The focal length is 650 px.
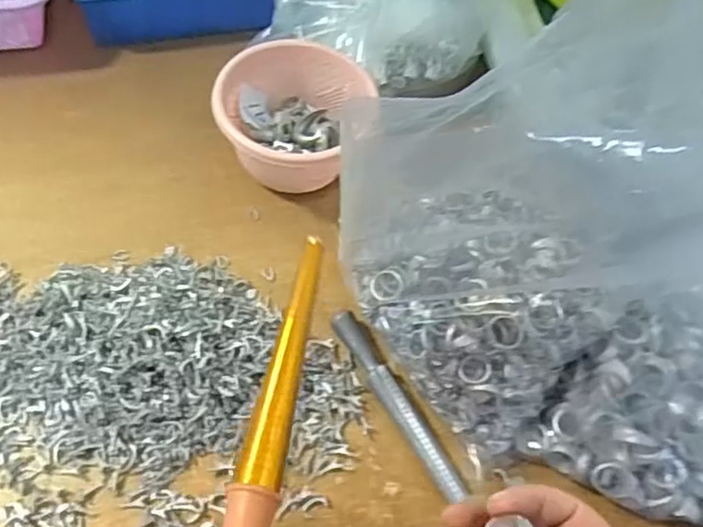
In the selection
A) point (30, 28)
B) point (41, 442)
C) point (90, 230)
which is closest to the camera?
point (41, 442)

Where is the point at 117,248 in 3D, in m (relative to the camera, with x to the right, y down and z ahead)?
(-0.217, -0.014, 0.588)

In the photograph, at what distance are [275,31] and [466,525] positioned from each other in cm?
54.3

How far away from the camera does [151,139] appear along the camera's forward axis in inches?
26.17

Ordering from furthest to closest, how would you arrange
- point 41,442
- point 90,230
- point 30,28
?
1. point 30,28
2. point 90,230
3. point 41,442

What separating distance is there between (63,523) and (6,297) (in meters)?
0.20

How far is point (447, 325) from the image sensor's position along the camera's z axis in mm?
490

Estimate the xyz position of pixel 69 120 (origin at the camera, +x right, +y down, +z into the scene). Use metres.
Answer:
(-0.295, -0.150, 0.662)

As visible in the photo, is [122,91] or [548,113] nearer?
[548,113]

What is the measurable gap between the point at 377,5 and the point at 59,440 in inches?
19.90

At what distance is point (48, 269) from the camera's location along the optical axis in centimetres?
56.0

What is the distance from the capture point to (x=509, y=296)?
0.49 meters

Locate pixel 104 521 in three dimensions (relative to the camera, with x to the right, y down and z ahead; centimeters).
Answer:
(-18.3, 19.1, 47.0)

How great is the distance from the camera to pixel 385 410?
1.765 ft

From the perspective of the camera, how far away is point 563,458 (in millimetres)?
516

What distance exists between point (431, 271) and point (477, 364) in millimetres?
80

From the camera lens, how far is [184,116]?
2.234 ft

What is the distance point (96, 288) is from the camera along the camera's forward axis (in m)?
0.54

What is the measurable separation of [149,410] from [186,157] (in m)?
0.27

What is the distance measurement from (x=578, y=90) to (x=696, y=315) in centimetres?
22.1

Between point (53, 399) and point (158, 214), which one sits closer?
point (53, 399)

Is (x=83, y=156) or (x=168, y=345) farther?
(x=83, y=156)

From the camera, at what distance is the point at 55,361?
51.0cm
